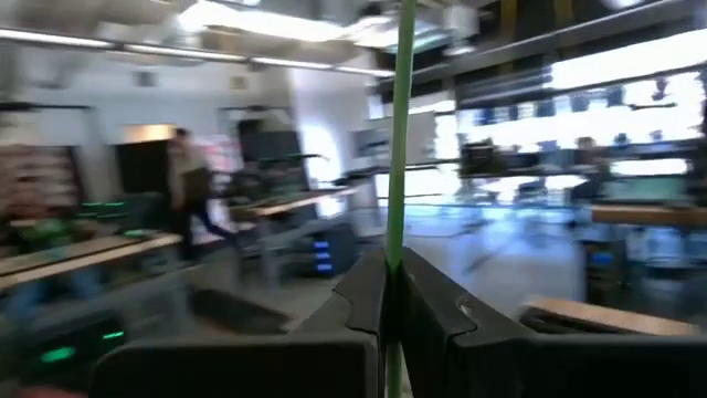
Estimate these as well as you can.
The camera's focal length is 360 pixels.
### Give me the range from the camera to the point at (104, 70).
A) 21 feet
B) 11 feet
B)

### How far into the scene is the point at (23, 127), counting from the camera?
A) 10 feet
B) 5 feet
A)

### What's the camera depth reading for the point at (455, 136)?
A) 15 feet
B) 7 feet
A)

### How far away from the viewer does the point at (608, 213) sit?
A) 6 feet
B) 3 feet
A)

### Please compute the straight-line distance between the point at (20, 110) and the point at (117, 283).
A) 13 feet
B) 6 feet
B)

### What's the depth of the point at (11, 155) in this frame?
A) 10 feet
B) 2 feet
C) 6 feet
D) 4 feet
A)

